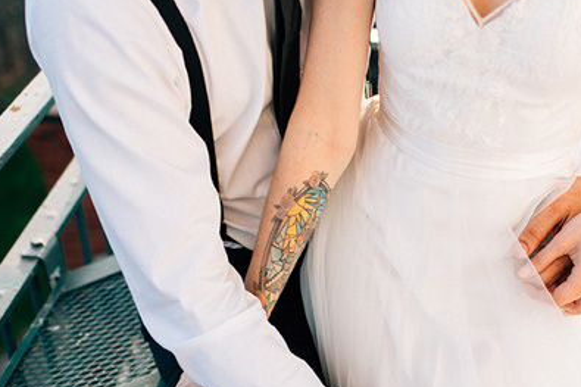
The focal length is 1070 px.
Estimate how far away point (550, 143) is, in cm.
140.4
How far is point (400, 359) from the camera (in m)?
1.384
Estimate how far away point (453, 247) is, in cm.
140.3
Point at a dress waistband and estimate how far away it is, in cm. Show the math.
Position in the image: (474, 156)
Edge pixels: (371, 116), (572, 174)
Span in pixels = √((572 − 371)² + (174 − 116)²) = 209 px
Physical span ≈ 27.5 cm
Distance = focal length × physical span / span in pixels = 1070 × 27.5 / 209 = 140.8 cm
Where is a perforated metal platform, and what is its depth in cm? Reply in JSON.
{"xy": [61, 378], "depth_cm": 164.7}
